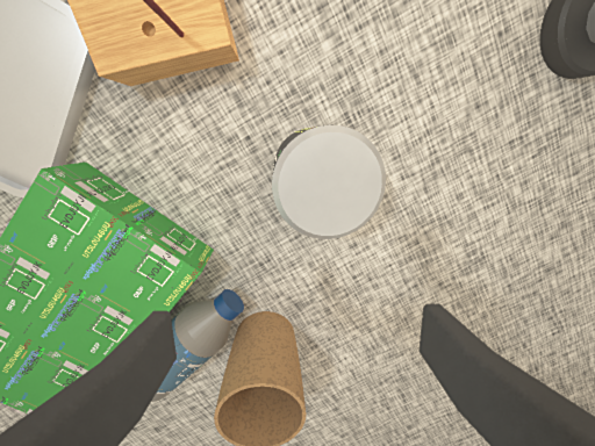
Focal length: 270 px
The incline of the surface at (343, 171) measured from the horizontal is 0°.
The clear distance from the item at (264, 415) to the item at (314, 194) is 136 millimetres.
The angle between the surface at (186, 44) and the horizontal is 0°.
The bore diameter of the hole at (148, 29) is 9 millimetres.
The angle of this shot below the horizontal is 71°.
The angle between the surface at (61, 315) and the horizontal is 0°.
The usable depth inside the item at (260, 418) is 99 millimetres.
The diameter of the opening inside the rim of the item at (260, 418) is 74 millimetres.
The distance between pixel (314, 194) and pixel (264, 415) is 245 millimetres.
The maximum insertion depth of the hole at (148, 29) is 7 millimetres.
